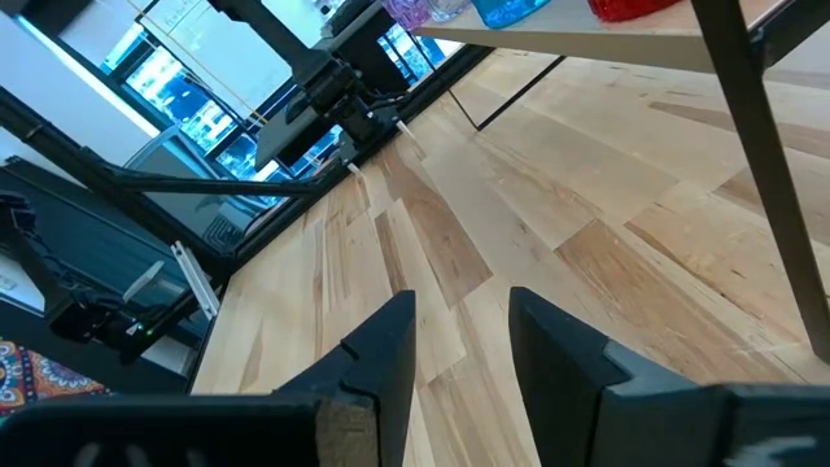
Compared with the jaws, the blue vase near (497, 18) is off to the right.
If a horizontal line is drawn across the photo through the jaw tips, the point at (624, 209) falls above it.
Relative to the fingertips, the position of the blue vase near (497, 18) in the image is higher.
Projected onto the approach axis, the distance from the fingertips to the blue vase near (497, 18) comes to 14.2 cm.
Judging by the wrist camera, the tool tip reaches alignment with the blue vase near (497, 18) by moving up.
